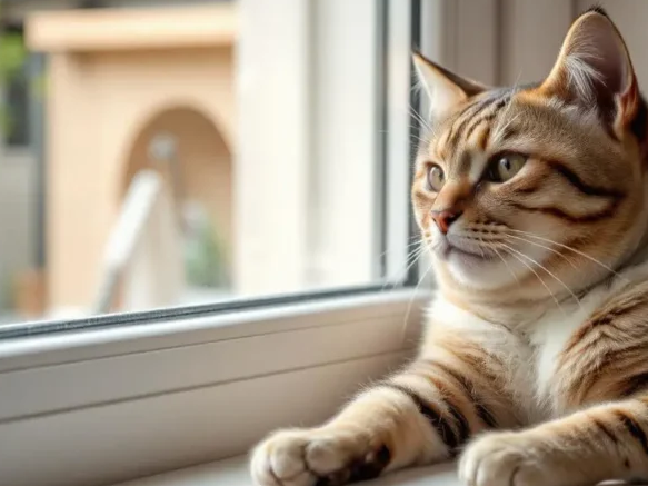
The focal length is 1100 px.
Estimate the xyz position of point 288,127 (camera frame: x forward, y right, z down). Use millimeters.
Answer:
(1896, -61, -200)

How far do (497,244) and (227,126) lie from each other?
2508 millimetres

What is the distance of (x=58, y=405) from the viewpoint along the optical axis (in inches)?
38.5

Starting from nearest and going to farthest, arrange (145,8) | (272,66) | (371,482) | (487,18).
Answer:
1. (371,482)
2. (487,18)
3. (272,66)
4. (145,8)

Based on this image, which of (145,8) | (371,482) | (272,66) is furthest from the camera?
(145,8)

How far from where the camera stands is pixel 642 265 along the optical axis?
116 cm

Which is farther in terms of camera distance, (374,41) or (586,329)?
(374,41)

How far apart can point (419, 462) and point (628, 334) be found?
9.8 inches

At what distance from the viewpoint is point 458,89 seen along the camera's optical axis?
1269 mm

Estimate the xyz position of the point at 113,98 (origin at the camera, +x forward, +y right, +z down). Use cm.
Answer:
(364, -69, -48)

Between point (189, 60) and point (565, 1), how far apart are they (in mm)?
2139

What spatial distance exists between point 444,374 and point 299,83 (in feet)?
2.34

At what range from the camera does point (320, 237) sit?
1.66m

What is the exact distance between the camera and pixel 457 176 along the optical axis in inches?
47.4

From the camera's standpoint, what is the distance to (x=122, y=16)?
128 inches

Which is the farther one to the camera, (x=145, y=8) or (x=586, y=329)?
(x=145, y=8)

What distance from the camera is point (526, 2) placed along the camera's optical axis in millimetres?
1444

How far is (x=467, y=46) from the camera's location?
1.41m

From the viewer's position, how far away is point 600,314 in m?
1.14

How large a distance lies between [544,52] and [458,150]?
0.35m

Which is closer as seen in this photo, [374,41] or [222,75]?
[374,41]

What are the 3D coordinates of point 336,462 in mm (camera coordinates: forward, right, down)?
(991, 11, 197)

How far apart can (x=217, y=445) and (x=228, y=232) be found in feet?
8.10
